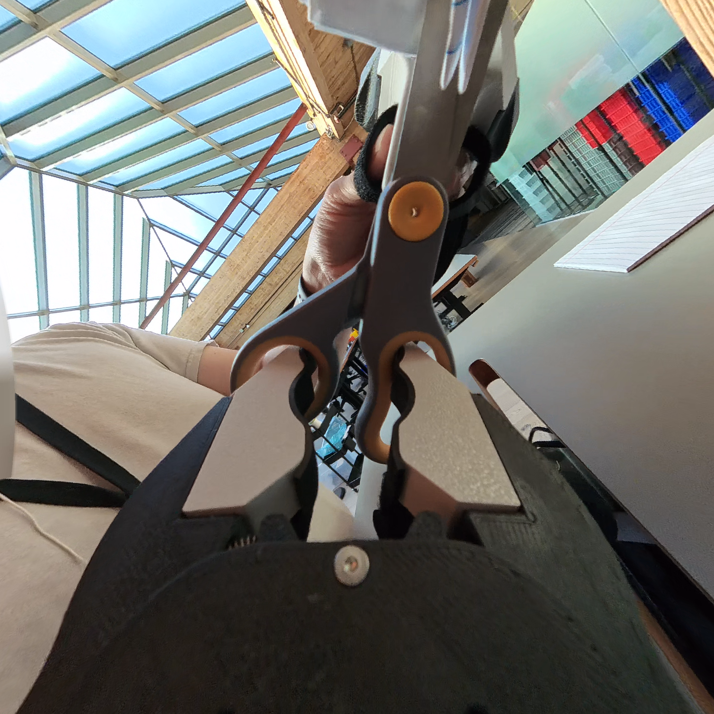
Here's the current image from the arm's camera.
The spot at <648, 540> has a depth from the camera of 11.2 cm.
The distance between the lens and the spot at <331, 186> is 18.8 cm.
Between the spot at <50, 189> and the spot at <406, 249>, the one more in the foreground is the spot at <406, 249>.
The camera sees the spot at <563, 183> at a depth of 400.2 cm.
